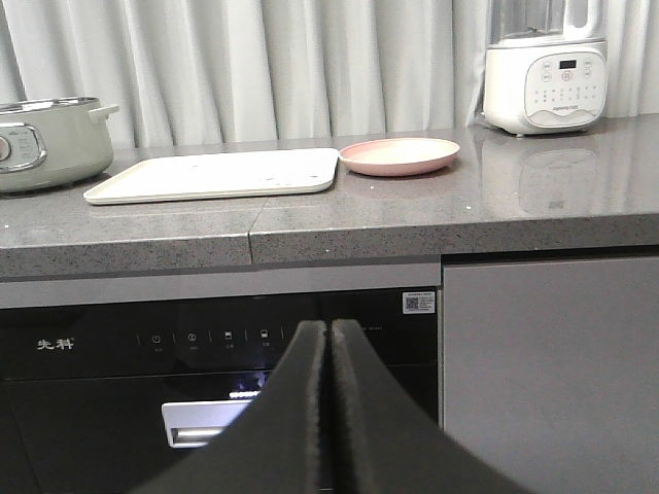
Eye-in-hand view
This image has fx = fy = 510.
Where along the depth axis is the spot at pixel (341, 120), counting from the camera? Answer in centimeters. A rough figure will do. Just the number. 120
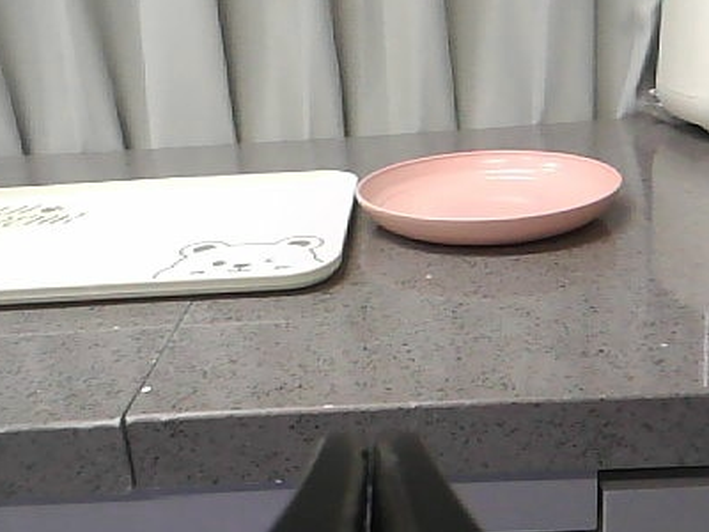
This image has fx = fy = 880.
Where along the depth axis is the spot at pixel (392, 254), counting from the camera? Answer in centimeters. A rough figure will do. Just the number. 61
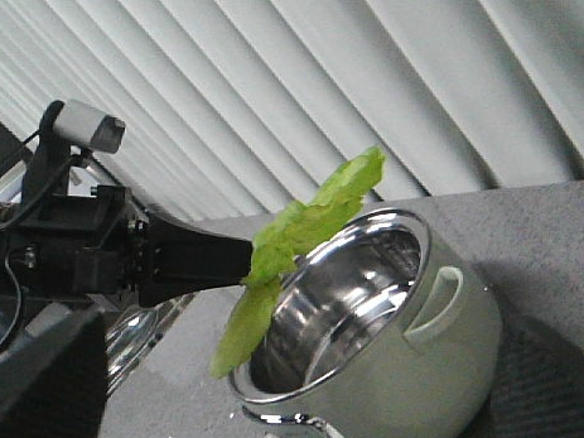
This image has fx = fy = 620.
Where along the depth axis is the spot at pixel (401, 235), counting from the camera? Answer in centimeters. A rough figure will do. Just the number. 61
